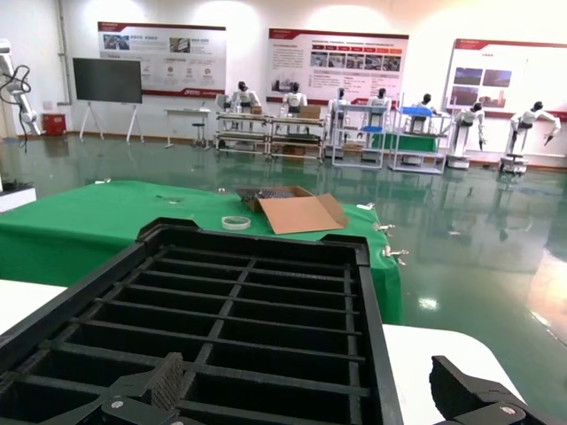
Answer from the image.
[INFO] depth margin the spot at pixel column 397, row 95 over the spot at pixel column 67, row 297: 606 centimeters
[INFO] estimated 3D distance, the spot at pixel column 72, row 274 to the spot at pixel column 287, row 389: 92 centimeters
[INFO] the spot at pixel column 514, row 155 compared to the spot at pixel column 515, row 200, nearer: the spot at pixel column 515, row 200
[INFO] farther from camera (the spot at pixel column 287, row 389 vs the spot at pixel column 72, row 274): the spot at pixel column 72, row 274
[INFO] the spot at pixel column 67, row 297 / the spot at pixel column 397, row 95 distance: 688 centimeters
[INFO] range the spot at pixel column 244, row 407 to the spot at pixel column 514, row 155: 692 centimeters
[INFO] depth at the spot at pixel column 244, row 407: 29 centimeters
